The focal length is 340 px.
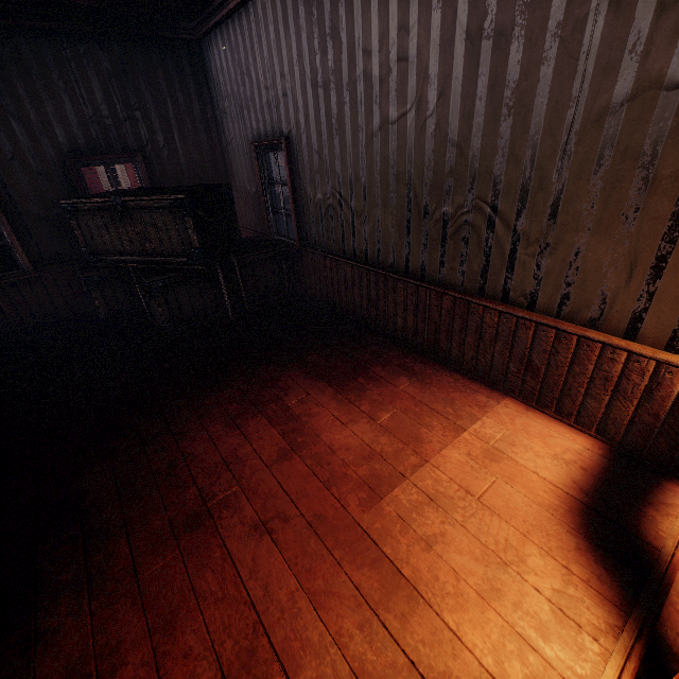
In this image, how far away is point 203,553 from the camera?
84.7 inches

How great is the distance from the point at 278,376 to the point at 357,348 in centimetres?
101

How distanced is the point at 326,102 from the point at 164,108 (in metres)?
3.45

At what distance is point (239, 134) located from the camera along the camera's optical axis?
558 cm

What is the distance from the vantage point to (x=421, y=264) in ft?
11.5

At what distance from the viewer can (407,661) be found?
164cm

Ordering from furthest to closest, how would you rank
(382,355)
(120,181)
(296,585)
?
(120,181)
(382,355)
(296,585)

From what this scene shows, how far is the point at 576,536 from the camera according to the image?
2070mm

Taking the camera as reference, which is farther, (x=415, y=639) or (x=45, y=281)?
(x=45, y=281)

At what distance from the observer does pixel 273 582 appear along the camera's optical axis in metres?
1.96

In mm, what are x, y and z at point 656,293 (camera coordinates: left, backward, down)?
(-1964, -2105, -286)

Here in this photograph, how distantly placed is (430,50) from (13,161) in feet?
18.6

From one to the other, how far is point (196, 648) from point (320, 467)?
1.23 meters

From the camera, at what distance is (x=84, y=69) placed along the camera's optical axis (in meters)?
4.84

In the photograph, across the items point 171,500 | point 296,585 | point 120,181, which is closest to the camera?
point 296,585

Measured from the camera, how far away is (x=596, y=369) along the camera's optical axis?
8.20 ft

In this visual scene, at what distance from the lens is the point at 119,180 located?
19.1 meters

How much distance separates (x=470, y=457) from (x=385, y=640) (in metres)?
1.35

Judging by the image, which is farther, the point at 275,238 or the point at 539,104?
the point at 275,238

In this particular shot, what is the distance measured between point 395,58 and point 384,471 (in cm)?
344

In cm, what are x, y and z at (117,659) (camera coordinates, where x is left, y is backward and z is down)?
(113, -173, 163)

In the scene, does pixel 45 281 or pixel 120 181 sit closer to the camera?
pixel 45 281

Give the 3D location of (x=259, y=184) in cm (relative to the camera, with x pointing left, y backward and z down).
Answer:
(129, -547, -251)
